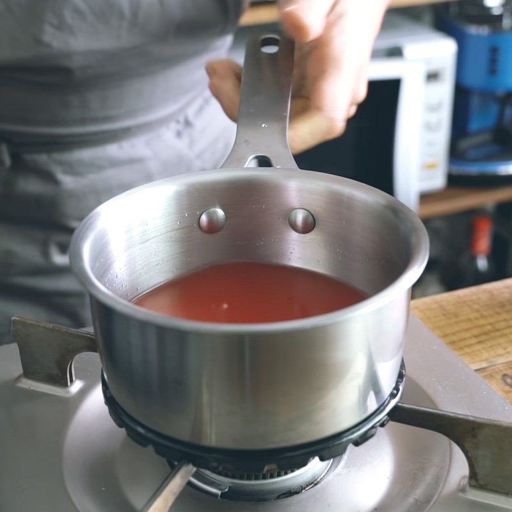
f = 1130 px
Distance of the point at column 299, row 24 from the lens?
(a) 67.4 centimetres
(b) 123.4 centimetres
a

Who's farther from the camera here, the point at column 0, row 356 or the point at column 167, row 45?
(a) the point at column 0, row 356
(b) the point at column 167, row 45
b

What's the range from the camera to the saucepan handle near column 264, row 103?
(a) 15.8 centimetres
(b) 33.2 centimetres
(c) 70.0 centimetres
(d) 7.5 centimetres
c

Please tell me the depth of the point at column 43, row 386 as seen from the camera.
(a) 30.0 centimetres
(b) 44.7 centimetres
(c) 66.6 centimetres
c

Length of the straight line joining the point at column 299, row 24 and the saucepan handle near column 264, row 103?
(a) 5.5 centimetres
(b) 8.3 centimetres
a

